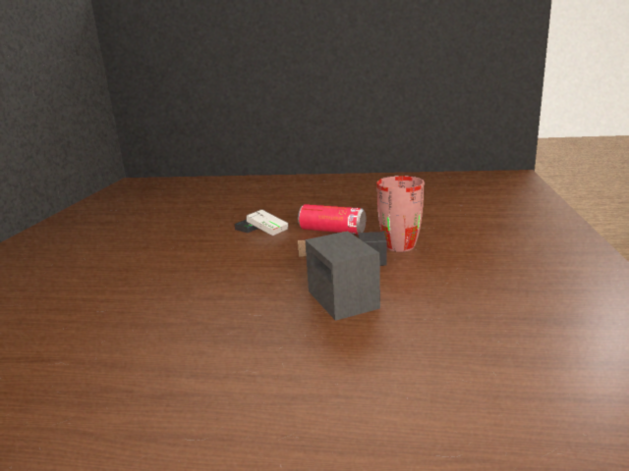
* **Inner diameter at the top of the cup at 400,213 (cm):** 8.1
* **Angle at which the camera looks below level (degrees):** 21
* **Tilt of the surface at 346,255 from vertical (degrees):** 88
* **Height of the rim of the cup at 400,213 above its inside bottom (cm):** 12.2
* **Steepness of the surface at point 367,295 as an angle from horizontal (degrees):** 90
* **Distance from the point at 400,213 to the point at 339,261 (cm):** 24.6
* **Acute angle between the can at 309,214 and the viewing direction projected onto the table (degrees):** 66
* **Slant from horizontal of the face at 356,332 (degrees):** 0
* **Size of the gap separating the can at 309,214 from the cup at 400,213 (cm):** 5.4
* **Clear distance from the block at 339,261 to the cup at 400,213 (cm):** 13.3
